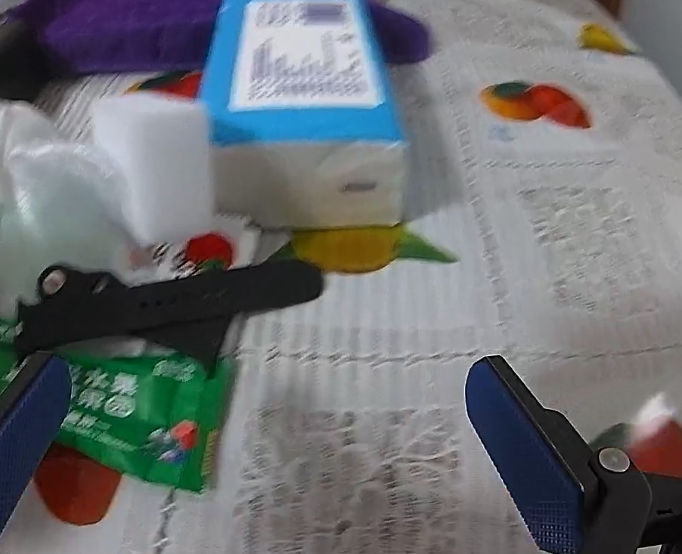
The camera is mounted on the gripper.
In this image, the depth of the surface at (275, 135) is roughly 174mm.
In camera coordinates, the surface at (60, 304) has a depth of 173mm.
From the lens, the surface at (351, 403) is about 171mm away.
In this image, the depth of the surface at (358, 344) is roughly 186mm.
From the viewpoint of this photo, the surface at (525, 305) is 196mm away.
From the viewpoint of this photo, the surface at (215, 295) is 184mm away.
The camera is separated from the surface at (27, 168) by 175mm.
